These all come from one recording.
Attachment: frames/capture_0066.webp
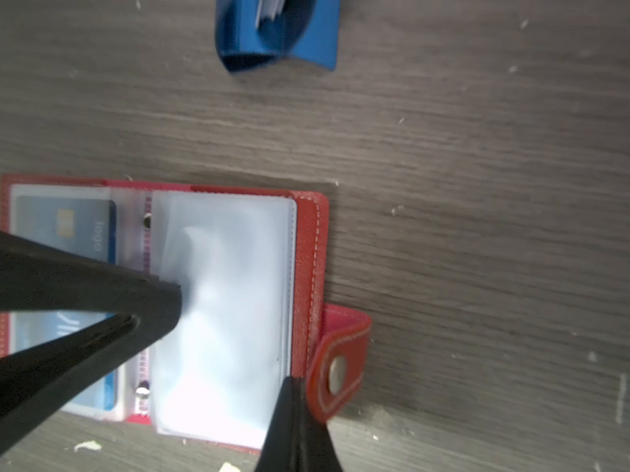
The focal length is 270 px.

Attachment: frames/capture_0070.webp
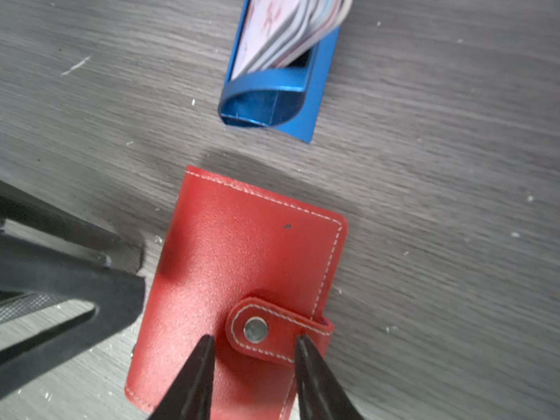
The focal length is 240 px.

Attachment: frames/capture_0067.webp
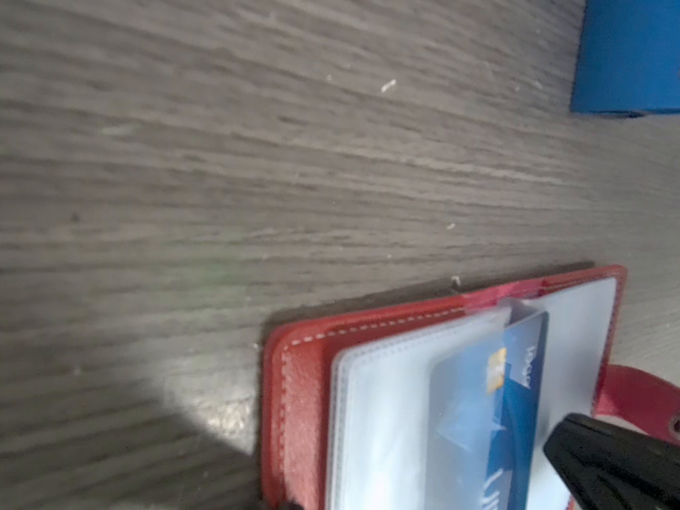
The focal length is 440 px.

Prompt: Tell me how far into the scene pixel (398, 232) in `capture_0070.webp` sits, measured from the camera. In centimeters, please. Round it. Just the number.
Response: 10

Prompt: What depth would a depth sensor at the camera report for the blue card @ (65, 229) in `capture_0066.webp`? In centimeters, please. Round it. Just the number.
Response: 10

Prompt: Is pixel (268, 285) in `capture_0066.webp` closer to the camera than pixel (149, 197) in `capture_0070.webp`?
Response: Yes

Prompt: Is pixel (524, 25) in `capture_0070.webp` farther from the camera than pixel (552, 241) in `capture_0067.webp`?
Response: No

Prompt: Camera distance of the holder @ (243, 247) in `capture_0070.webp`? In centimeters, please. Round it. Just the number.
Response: 9

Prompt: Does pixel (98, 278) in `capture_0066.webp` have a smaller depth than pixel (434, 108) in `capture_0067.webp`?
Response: Yes

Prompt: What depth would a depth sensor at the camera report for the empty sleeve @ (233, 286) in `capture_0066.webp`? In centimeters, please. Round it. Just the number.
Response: 10

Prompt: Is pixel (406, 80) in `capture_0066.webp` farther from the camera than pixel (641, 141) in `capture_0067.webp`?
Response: No

